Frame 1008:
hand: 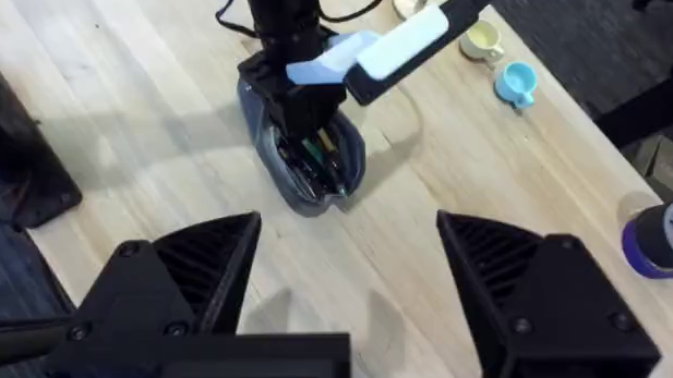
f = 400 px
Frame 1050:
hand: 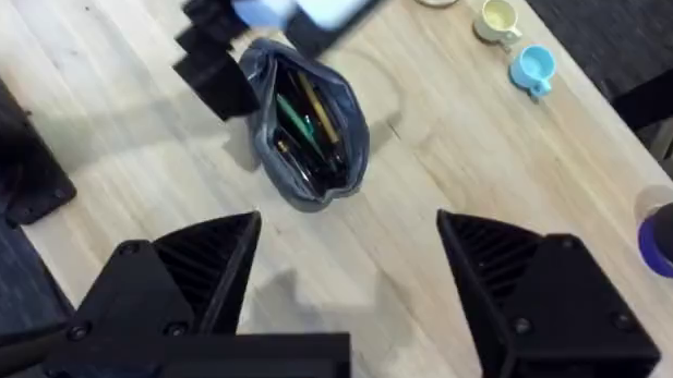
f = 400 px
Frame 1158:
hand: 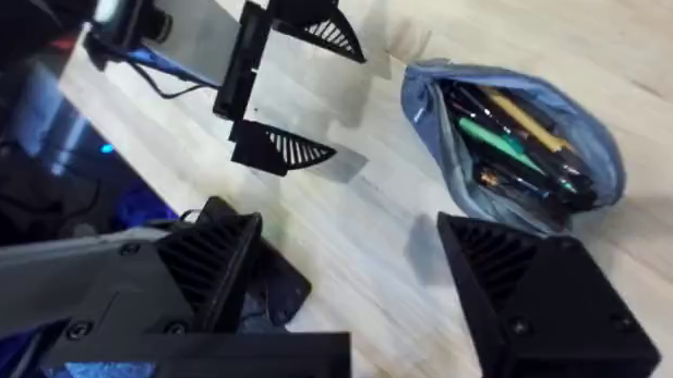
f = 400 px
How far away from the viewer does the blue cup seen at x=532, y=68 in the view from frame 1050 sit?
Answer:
approx. 58 cm
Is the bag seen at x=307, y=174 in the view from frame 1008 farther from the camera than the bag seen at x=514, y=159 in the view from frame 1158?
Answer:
yes
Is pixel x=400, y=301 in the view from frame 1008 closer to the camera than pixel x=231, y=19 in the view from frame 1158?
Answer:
no
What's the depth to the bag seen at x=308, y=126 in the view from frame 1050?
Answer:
approx. 50 cm
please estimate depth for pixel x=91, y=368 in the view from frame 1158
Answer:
approx. 10 cm
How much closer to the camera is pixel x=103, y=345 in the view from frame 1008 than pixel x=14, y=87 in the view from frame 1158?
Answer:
127 cm
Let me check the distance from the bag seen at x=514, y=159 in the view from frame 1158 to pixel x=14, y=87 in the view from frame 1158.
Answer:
approx. 165 cm
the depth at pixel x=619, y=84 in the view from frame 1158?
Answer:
approx. 37 cm
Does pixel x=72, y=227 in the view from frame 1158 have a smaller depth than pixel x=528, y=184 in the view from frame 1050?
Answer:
no
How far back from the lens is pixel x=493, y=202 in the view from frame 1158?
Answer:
approx. 37 cm
